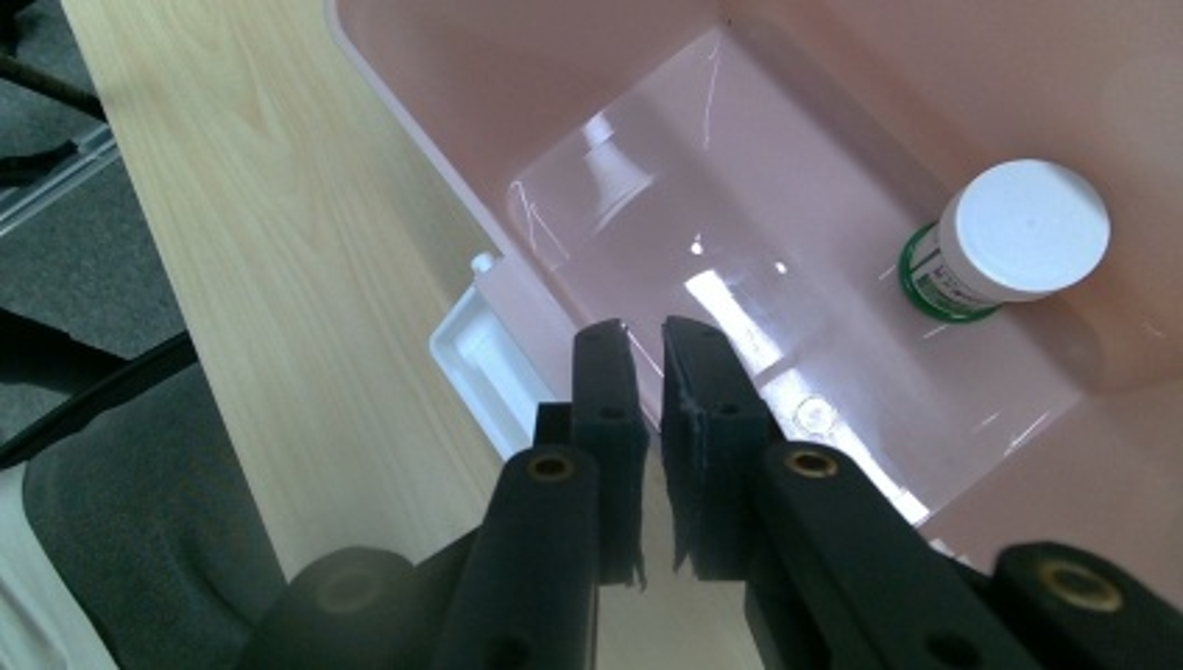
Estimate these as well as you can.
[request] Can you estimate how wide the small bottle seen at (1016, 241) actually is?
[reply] It's about 38 millimeters across.
